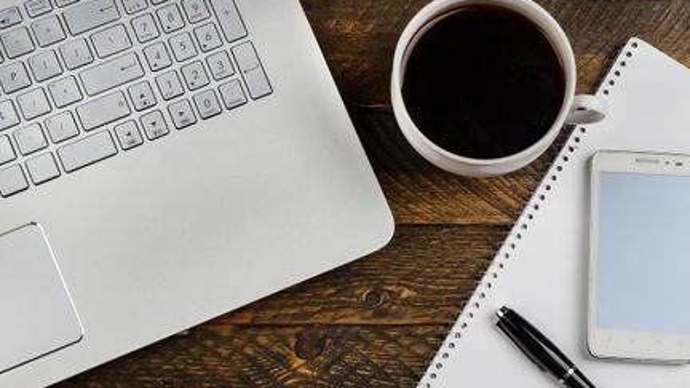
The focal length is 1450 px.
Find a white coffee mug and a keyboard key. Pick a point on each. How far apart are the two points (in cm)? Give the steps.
White coffee mug: at (566, 58), depth ≈ 81.9 cm
Keyboard key: at (112, 74), depth ≈ 83.9 cm
Offset in the image plane ≈ 26.0 cm
Depth offset = 83.9 - 81.9 = 2.0 cm
Straight-line distance = sqrt(offset in the image plane^2 + depth offset^2) = sqrt(26.0^2 + 2.0^2) = 26.1 cm
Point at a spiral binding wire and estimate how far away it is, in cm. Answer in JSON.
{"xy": [500, 262], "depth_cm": 88.9}
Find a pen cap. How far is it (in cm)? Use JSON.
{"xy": [534, 344], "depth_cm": 87.4}
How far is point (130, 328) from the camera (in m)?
0.846
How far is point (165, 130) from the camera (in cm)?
84.4
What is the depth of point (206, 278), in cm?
84.8
